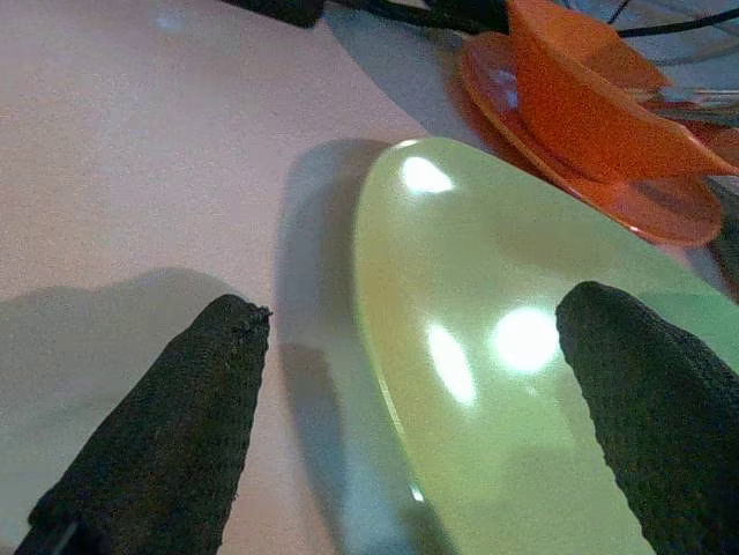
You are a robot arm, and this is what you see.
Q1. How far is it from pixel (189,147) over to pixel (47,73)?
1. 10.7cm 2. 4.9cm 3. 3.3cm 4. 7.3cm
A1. 2

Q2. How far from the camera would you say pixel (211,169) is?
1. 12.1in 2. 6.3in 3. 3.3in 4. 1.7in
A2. 2

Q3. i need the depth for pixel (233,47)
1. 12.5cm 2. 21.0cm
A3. 2

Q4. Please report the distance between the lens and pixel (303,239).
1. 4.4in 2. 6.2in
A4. 2

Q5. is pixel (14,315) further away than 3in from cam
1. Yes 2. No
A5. 1

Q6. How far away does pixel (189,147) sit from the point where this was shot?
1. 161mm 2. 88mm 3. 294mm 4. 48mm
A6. 1

